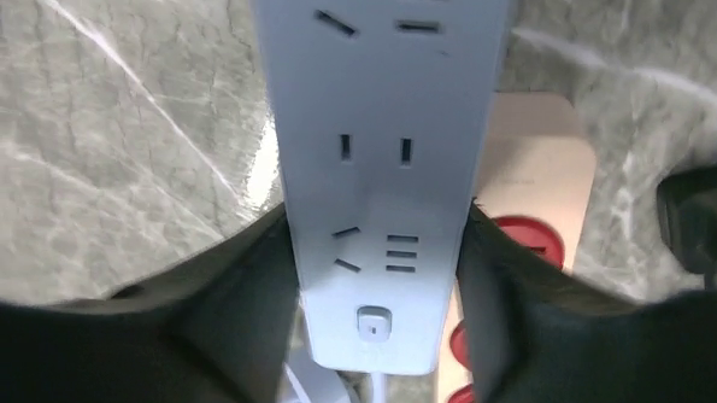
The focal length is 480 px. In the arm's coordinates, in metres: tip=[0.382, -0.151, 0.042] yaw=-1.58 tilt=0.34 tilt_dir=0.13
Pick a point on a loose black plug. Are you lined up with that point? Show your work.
Loose black plug: pixel (711, 223)
Spot straight below the gripper: (377, 206)
Gap right in the image ≈ 0.118 m
Gap up in the image ≈ -0.018 m
Image right, in the arm's axes = (cos(yaw), sin(yaw)) = (cos(-1.58), sin(-1.58)) = (-0.009, -1.000)
Image up, in the arm's axes = (-sin(yaw), cos(yaw)) = (1.000, -0.009)
Move = gap right · image right + gap up · image up = 0.118 · (-0.009, -1.000) + (-0.018) · (1.000, -0.009) = (-0.019, -0.118) m
Goal = tip + move = (0.382, -0.151) + (-0.019, -0.118) = (0.363, -0.269) m
Length of the move = √((-0.019)² + (-0.118)²) = 0.120 m
Lined up (within 0.02 m)? 0.120 ≥ 0.02, so no
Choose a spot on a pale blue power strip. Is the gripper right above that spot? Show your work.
Pale blue power strip: pixel (386, 5)
Spot straight below the gripper: (377, 206)
Gap right in the image ≈ 0.007 m
Gap up in the image ≈ 0.072 m
Image right, in the arm's axes = (cos(yaw), sin(yaw)) = (cos(-1.58), sin(-1.58)) = (-0.009, -1.000)
Image up, in the arm's axes = (-sin(yaw), cos(yaw)) = (1.000, -0.009)
Move = gap right · image right + gap up · image up = 0.007 · (-0.009, -1.000) + 0.072 · (1.000, -0.009) = (0.072, -0.008) m
Goal = tip + move = (0.382, -0.151) + (0.072, -0.008) = (0.454, -0.159) m
Length of the move = √(0.072² + (-0.008)²) = 0.072 m
Lined up (within 0.02 m)? 0.072 ≥ 0.02, so no
